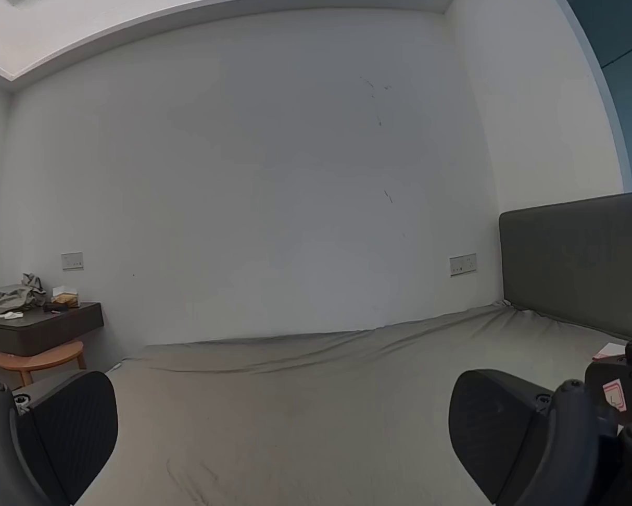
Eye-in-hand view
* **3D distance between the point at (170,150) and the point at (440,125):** 1.47 m.
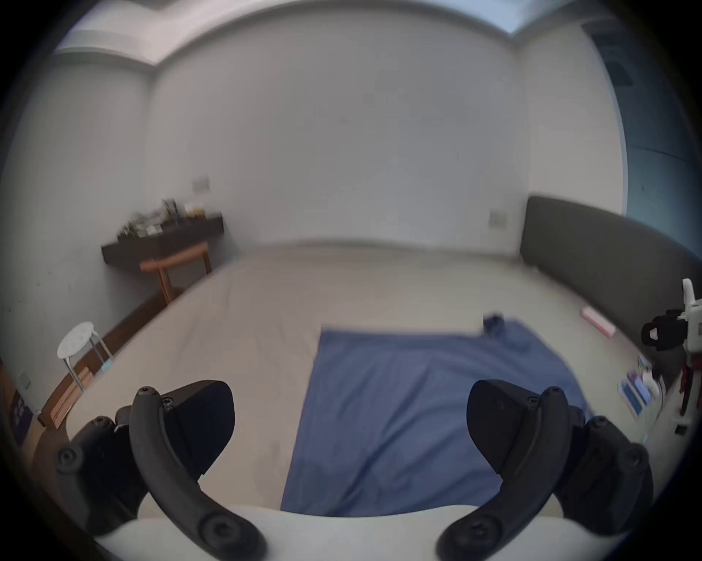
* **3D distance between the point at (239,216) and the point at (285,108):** 0.81 m.
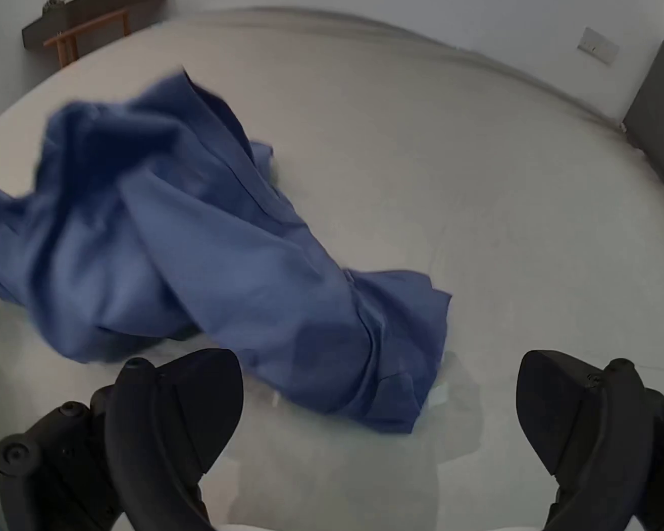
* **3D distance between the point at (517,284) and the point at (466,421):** 0.13 m.
